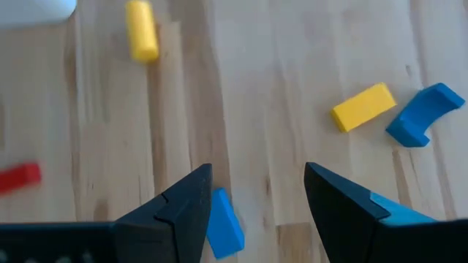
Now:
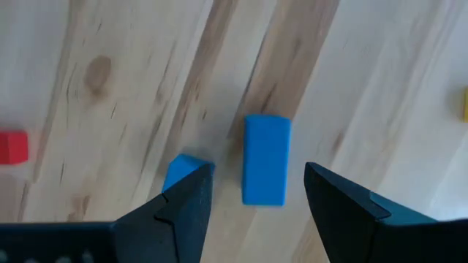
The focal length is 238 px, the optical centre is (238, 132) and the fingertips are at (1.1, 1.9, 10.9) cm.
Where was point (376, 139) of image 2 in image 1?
[293, 171]
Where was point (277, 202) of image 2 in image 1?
[236, 248]
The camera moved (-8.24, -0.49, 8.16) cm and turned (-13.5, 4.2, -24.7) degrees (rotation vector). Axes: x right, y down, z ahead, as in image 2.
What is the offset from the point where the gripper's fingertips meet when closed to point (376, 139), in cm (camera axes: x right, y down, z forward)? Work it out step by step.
Same point in image 1: (293, 171)
Lens distortion: small
Corrected for the turn = (293, 171) rotated by (13.5, -4.2, 24.7) degrees = (266, 131)
Parallax in x = 266 - 376 = -110 px
Pixels from centre = 266 - 238 = 28 px
Depth = (focal length * move right - pixels from centre * move ahead) / parallax = (238 * (-8.24) - 28 * 8.16) / (-110) = (-1961.12 - 228.48) / (-110) = -2189.6 / (-110) = 19.9 cm
Right of the camera: about 11.7 cm
Down from the camera: about 0.6 cm
Offset = (right, down, depth) - fingertips = (11.7, 0.6, 19.9) - (1.1, 1.9, 10.9) = (10.6, -1.3, 9.0) cm
Between the fingers? no
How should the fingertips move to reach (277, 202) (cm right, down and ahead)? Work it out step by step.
Same point in image 1: (236, 248)
Lens distortion: small
Corrected for the turn = (236, 248) rotated by (13.5, -4.2, 24.7) degrees = (186, 173)
Parallax in x = 186 - 277 = -91 px
Pixels from centre = 186 - 238 = -52 px
Depth = (focal length * move right - pixels from centre * move ahead) / parallax = (238 * (-8.24) - (-52) * 8.16) / (-91) = (-1961.12 - (-424.32)) / (-91) = -1536.8 / (-91) = 16.9 cm
Right of the camera = (x - centre x) * depth / focal length = (277 - 238) * 16.9 / 238 = 2.8 cm
Down from the camera = (y - centre y) * depth / focal length = (202 - 132) * 16.9 / 238 = 5.0 cm
Offset = (right, down, depth) - fingertips = (2.8, 5.0, 16.9) - (1.1, 1.9, 10.9) = (1.7, 3.1, 6.0) cm
Between the fingers? no
